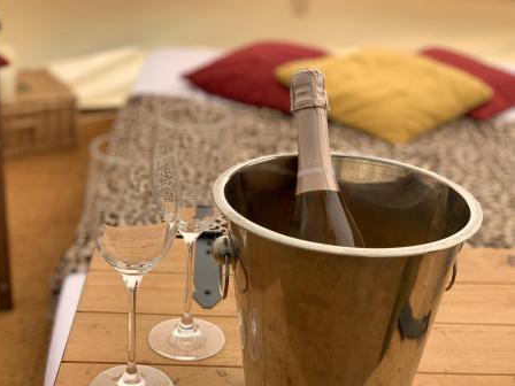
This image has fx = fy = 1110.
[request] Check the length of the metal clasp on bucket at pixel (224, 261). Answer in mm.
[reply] Around 59 mm.
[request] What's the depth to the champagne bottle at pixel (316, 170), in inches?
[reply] Around 41.3 in.
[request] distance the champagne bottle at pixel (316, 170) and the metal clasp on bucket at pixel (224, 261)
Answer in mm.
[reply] Around 123 mm.
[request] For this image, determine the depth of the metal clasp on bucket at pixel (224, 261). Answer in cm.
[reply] Around 103.2 cm.
